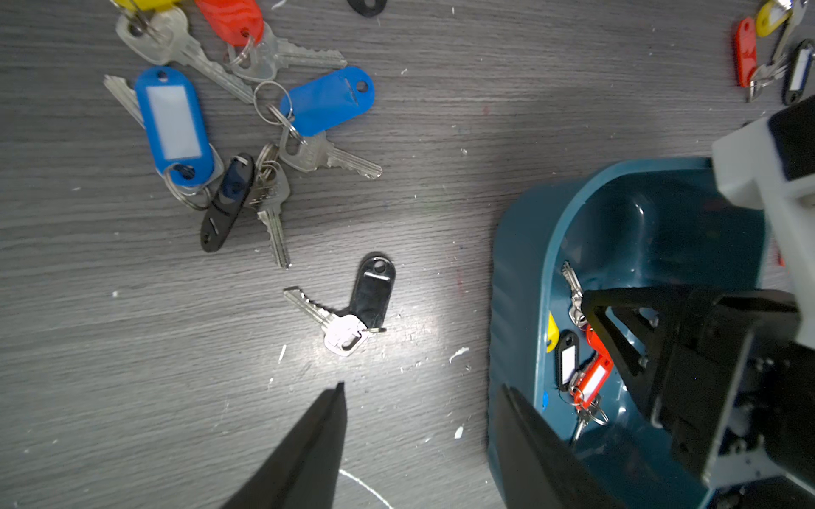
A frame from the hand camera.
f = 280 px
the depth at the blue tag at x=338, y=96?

about 14.5cm

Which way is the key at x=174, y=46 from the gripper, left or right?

left

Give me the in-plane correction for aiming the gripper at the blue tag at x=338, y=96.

left 3.8cm and up 8.6cm

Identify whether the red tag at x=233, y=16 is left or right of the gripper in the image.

left

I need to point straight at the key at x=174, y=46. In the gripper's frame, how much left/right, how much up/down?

left 10.5cm and up 10.5cm

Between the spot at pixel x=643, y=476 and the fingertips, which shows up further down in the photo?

the spot at pixel x=643, y=476

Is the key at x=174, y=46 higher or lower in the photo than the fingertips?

higher

